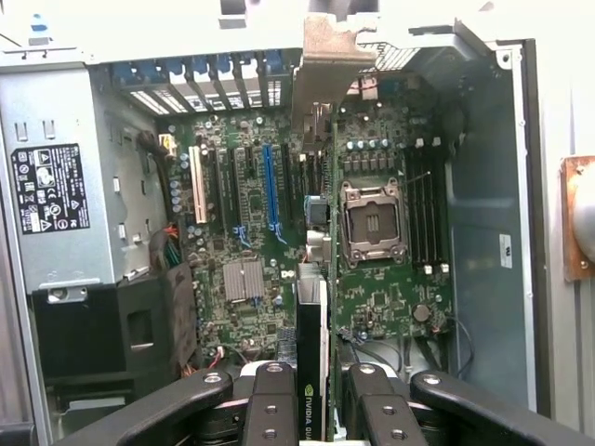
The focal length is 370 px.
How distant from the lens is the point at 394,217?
43.4 cm

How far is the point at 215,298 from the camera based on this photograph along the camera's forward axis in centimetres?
43.0

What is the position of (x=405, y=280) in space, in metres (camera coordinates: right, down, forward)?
(0.131, 0.064, 0.441)

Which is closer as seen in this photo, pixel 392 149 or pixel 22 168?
pixel 22 168

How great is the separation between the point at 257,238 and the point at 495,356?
0.277 m

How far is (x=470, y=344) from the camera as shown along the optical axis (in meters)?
0.409

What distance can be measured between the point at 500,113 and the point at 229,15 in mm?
292

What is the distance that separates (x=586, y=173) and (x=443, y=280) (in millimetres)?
228

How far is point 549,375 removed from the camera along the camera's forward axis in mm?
300

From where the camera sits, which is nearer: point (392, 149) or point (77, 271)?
point (77, 271)

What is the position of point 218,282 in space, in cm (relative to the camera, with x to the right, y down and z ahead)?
(-9.2, 6.4, 42.9)

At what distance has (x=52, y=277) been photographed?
0.276 metres

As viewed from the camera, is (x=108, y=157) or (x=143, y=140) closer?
(x=108, y=157)

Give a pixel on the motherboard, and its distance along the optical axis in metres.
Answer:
(251, 213), 0.426 metres

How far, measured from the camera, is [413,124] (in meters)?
0.429

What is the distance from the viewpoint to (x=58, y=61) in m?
0.265

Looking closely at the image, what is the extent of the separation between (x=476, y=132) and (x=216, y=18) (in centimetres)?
31.8

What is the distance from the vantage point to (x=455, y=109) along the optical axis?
39.2 cm
